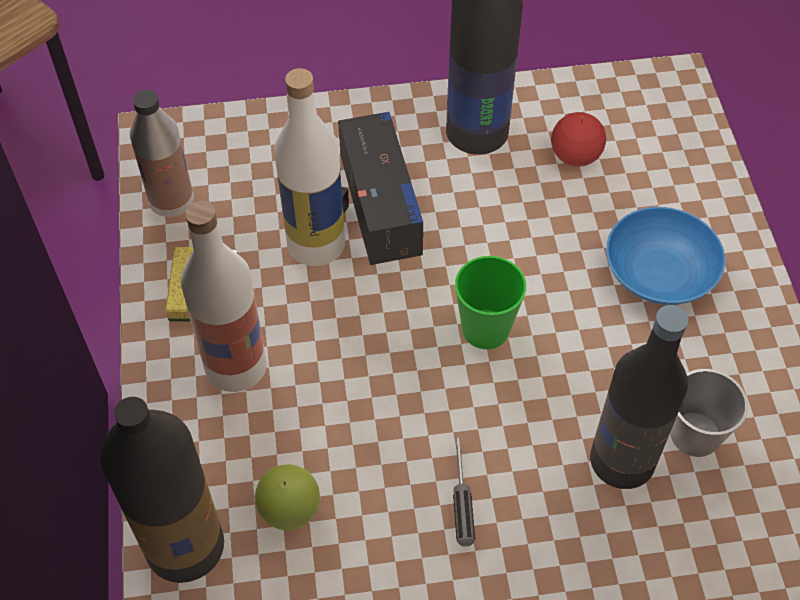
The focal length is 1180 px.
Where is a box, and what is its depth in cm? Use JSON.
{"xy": [380, 188], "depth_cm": 149.5}
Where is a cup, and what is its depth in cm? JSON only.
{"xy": [708, 412], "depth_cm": 138.3}
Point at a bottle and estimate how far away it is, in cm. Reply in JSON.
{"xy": [160, 157], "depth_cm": 146.3}
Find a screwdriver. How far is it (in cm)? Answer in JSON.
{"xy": [463, 506], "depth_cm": 131.0}
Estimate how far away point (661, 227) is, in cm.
152.9
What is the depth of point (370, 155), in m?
1.526
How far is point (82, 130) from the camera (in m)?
2.481
